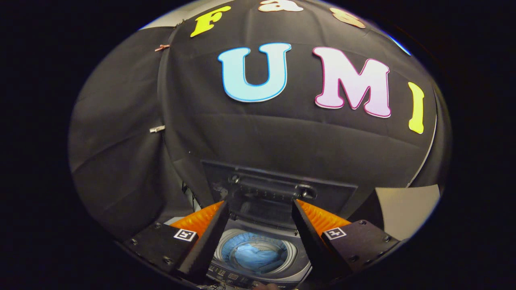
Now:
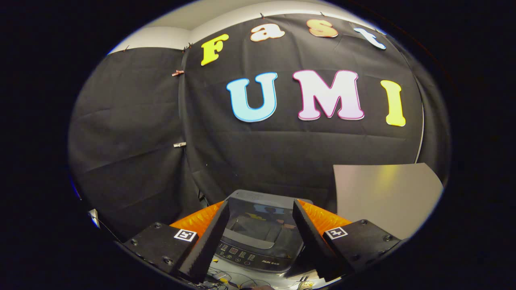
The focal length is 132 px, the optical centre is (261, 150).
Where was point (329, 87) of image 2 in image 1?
[359, 73]
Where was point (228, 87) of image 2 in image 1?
[220, 57]
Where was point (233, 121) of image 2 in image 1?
[223, 100]
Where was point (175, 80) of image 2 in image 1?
[158, 55]
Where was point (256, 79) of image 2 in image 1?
[261, 48]
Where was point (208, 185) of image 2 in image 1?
[192, 176]
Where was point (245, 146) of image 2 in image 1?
[238, 133]
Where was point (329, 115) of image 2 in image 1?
[354, 106]
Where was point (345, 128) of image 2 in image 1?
[369, 125]
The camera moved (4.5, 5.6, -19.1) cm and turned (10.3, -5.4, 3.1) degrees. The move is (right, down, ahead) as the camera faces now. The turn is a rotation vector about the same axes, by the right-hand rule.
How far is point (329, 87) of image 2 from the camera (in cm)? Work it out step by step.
In image 1: (359, 73)
Lens distortion: too large to triangulate
Depth by eye ≈ 52.5 cm
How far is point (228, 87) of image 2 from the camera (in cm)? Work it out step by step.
In image 1: (220, 57)
Lens distortion: too large to triangulate
Depth by eye ≈ 73.7 cm
